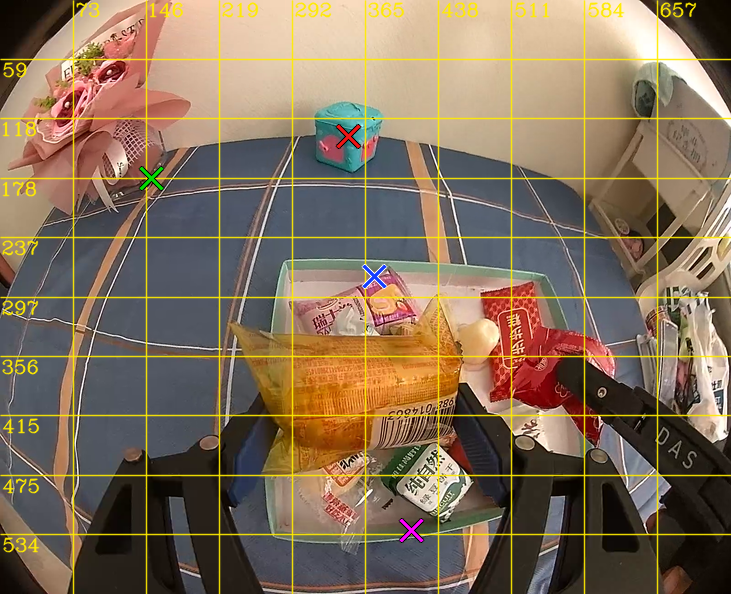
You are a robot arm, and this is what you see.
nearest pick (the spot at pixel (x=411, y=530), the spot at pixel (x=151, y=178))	spot at pixel (x=411, y=530)
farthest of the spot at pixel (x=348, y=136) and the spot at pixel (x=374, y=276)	spot at pixel (x=348, y=136)
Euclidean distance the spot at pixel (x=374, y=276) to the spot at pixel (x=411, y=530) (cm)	22.4
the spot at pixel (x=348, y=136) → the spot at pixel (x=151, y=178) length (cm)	35.1
